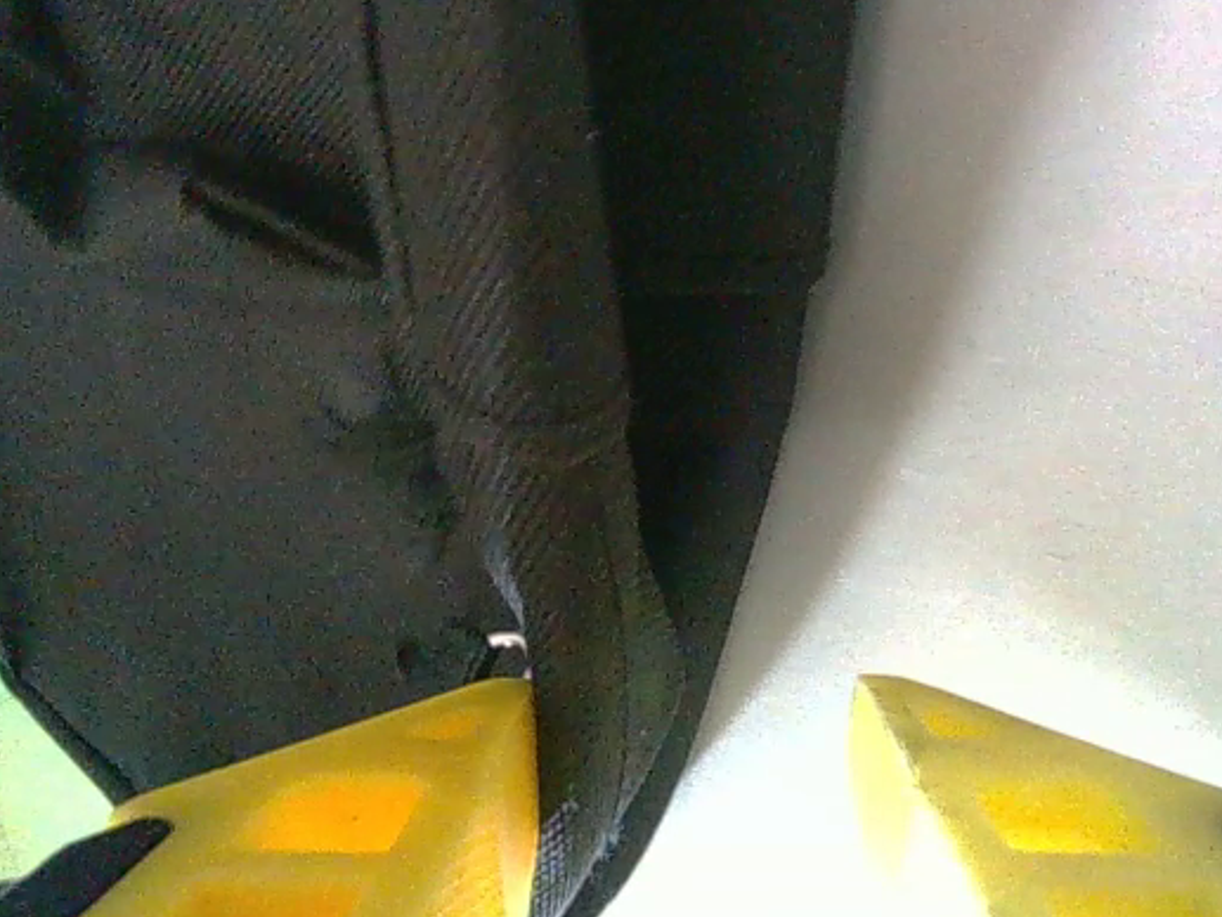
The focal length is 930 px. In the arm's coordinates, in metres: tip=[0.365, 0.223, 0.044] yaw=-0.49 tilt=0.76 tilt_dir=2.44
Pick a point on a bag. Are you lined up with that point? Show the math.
Bag: at (223, 417)
Going straight down, the gripper lands at: (873, 600)
Error right in the picture ≈ -0.127 m
Error up in the picture ≈ -0.001 m
Picture right, in the arm's axes = (cos(yaw), sin(yaw)) = (cos(-0.49), sin(-0.49)) = (0.882, -0.471)
Picture up, in the arm's axes = (-sin(yaw), cos(yaw)) = (0.471, 0.882)
Move = error right × picture right + error up × picture up = -0.127 × (0.882, -0.471) + (-0.001) × (0.471, 0.882) = (-0.112, 0.059) m
Target = tip + move = (0.365, 0.223) + (-0.112, 0.059) = (0.253, 0.282) m
Distance to move = √((-0.112)² + 0.059²) = 0.127 m
Lined up (within 0.02 m)? 0.127 ≥ 0.02, so no
